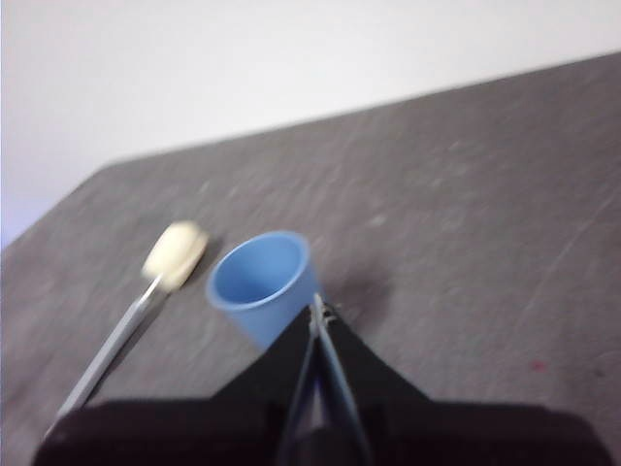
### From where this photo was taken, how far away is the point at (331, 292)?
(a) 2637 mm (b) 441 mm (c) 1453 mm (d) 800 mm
b

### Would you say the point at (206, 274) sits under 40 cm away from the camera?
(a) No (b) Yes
a

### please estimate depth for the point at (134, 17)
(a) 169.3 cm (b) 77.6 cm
b

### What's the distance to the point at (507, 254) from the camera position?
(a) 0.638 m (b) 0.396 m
b

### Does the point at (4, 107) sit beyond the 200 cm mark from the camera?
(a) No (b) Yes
a

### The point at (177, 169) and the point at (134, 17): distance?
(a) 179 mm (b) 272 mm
b

